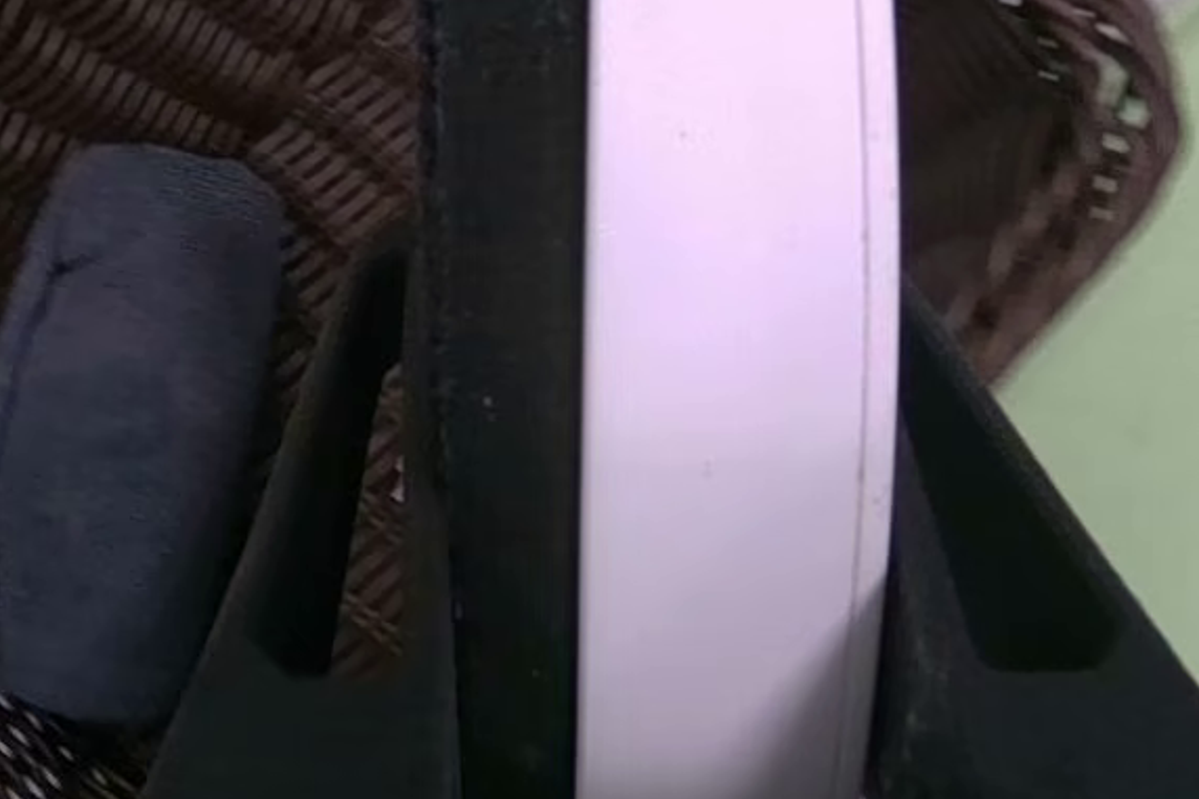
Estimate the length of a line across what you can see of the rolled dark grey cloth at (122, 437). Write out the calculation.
True span ≈ 12.3 cm
Opposite edges: (57, 720), (188, 154)
Span in the image = √((188 − 57)² + (720 − 154)²) = 581 px
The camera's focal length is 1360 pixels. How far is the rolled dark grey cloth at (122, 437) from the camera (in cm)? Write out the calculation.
Depth = focal length × true span / span in the image = 1360 × 12.3 / 581 = 28.8 cm
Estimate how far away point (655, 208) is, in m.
0.08
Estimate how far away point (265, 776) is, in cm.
7.0
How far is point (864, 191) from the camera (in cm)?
7.7
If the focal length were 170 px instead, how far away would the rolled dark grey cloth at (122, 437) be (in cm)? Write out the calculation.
Depth = focal length × true span / span in the image = 170 × 12.3 / 581 = 3.6 cm
